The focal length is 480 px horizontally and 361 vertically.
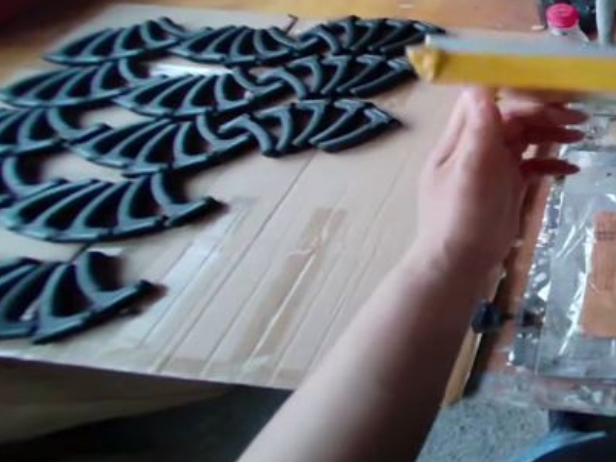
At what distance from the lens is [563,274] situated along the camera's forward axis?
0.45 metres

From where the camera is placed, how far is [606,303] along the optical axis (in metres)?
0.41

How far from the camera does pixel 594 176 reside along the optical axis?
1.550ft

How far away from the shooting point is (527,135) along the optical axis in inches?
10.85

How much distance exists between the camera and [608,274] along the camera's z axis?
0.42 meters

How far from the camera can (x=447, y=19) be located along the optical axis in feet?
2.64

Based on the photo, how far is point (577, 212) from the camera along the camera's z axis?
18.39 inches

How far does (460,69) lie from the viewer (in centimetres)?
14.3
